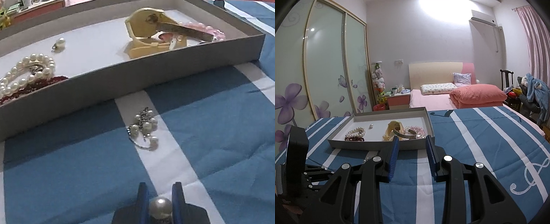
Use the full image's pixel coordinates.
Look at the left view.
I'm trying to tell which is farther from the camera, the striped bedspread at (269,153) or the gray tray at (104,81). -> the gray tray
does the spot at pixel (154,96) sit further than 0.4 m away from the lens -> no
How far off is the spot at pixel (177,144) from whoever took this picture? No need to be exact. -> 15 cm
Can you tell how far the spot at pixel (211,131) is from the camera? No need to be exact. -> 15 cm
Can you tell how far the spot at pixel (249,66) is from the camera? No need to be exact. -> 21 cm
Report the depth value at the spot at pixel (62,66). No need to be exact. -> 23 cm
